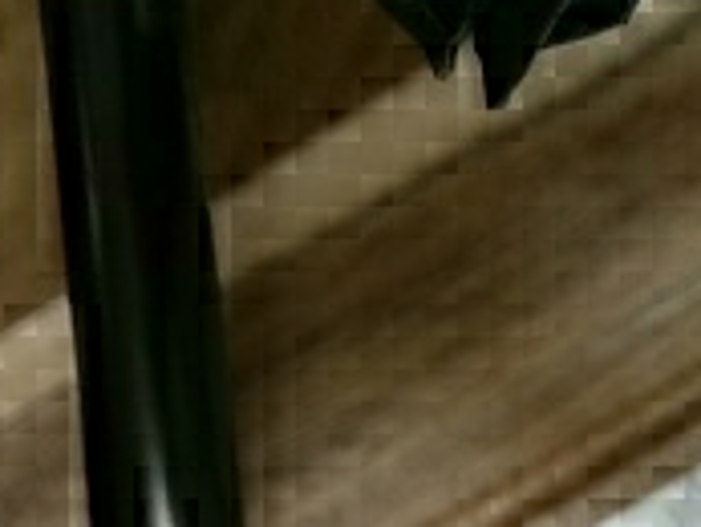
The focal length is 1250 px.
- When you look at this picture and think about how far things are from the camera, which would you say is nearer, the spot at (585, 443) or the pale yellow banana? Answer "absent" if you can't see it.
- absent
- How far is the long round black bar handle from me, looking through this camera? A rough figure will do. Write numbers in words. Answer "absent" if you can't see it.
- one hundred seventy-two millimetres
